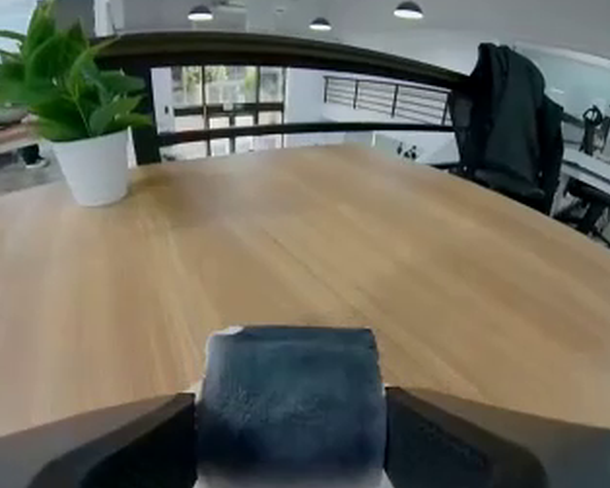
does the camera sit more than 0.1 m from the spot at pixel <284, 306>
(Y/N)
Y.
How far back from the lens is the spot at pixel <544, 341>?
Depth: 22.2 cm.
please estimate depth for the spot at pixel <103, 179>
Depth: 37.1 cm.
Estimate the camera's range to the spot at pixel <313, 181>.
Estimated at 52.0 cm.
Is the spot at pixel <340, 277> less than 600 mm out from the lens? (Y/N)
Y.
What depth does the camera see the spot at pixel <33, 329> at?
The depth is 18.8 cm.
